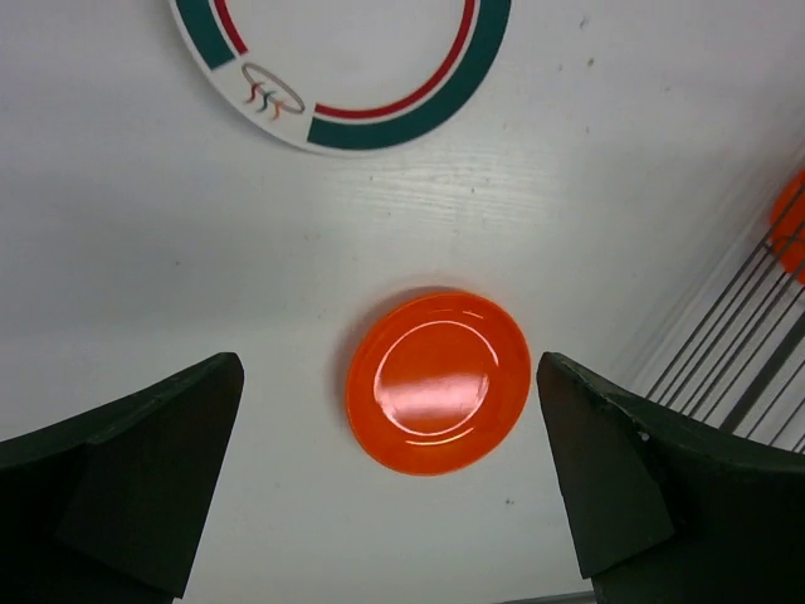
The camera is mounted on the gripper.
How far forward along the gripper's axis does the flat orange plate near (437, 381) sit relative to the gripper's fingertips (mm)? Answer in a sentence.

Moving straight along its axis, the tool tip reaches the level of the flat orange plate near (437, 381) after 113 millimetres.

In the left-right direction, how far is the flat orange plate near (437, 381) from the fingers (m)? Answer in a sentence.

Compared with the fingertips, the flat orange plate near (437, 381) sits off to the side by 0.033 metres to the right.

